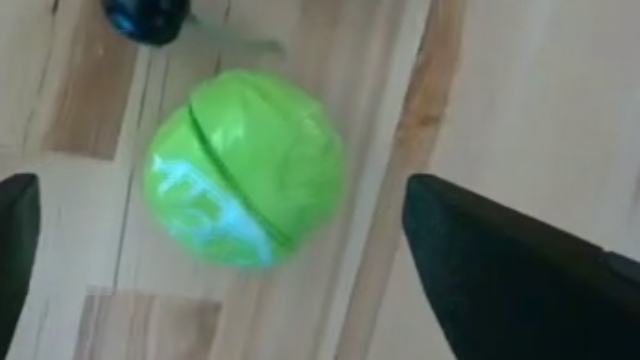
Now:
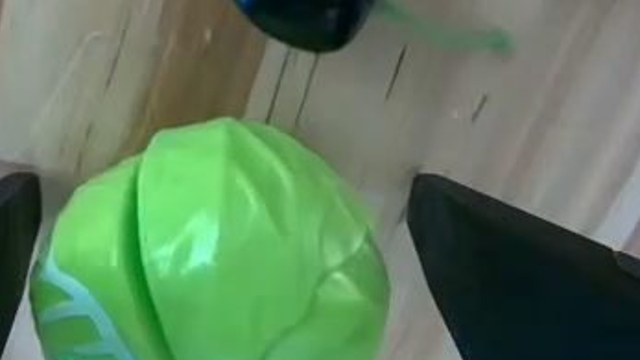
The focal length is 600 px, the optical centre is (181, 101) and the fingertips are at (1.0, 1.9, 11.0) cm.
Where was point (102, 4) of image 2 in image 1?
[35, 36]
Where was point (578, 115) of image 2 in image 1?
[334, 90]
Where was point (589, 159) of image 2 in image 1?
[347, 119]
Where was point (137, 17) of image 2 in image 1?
[57, 43]
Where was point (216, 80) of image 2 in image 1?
[108, 77]
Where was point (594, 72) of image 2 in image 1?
[337, 62]
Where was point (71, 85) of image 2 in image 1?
[18, 87]
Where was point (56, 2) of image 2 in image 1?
[7, 37]
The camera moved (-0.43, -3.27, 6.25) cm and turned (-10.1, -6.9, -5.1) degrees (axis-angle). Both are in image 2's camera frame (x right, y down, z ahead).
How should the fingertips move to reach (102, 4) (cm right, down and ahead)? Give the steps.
Match in image 1: (35, 36)
Lens distortion: small
Without the rotation = (35, 36) rotated by (10.1, 6.9, 5.1) degrees = (117, -82)
Shift in y = -82 − 4 = -86 px
Pixels from centre = -82 − 101 = -183 px
Depth = (focal length × move down − pixels from centre × move ahead) / shift = (600 × (-3.27) − (-183) × 6.25) / (-86) = (-1962 − (-1143.75)) / (-86) = -818.25 / (-86) = 9.5 cm
Right of the camera = (x − centre x) × depth / focal length = (102 − 181) × 9.5 / 600 = -1.3 cm
Down from the camera = (y − centre y) × depth / focal length = (4 − 101) × 9.5 / 600 = -1.5 cm
Offset = (right, down, depth) − fingertips = (-1.3, -1.5, 9.5) − (1.0, 1.9, 11.0) = (-2.3, -3.4, -1.5) cm
If I closed now, would that point be between the fingertips? no
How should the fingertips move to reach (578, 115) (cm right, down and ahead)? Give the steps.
Match in image 1: (334, 90)
Lens distortion: small
Without the rotation = (334, 90) rotated by (10.1, 6.9, 5.1) degrees = (423, -2)
Shift in x = 423 − 578 = -155 px
Pixels from centre = 423 − 181 = 242 px
Depth = (focal length × move right − pixels from centre × move ahead) / shift = (600 × (-0.43) − 242 × 6.25) / (-155) = (-258 − 1512.5) / (-155) = -1770.5 / (-155) = 11.4 cm
Right of the camera = (x − centre x) × depth / focal length = (578 − 181) × 11.4 / 600 = 7.5 cm
Down from the camera = (y − centre y) × depth / focal length = (115 − 101) × 11.4 / 600 = 0.3 cm
Offset = (right, down, depth) − fingertips = (7.5, 0.3, 11.4) − (1.0, 1.9, 11.0) = (6.5, -1.6, 0.4) cm
If I closed now, would that point be between the fingertips? no
